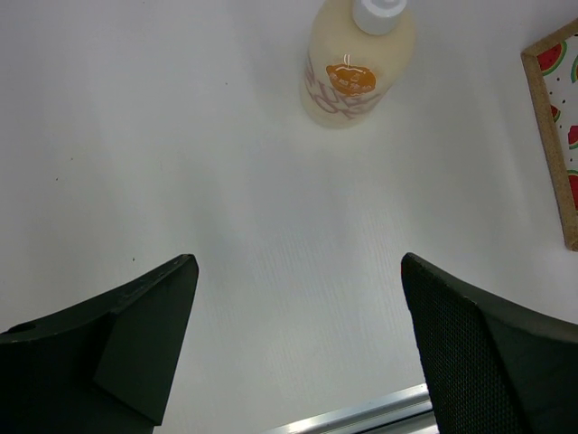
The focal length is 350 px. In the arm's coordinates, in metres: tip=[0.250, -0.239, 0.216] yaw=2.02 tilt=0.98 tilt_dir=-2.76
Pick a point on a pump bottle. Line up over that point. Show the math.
Pump bottle: at (356, 61)
Going straight down, the gripper lands at: (278, 258)
Error right in the picture ≈ 0.048 m
Error up in the picture ≈ 0.134 m
Picture right, in the arm's axes = (cos(yaw), sin(yaw)) = (cos(2.02), sin(2.02)) = (-0.434, 0.901)
Picture up, in the arm's axes = (-sin(yaw), cos(yaw)) = (-0.901, -0.434)
Move = error right × picture right + error up × picture up = 0.048 × (-0.434, 0.901) + 0.134 × (-0.901, -0.434) = (-0.142, -0.015) m
Goal = tip + move = (0.250, -0.239) + (-0.142, -0.015) = (0.108, -0.254) m
Length of the move = √((-0.142)² + (-0.015)²) = 0.143 m
Lined up before the move (within 0.02 m)? 0.143 ≥ 0.02, so no
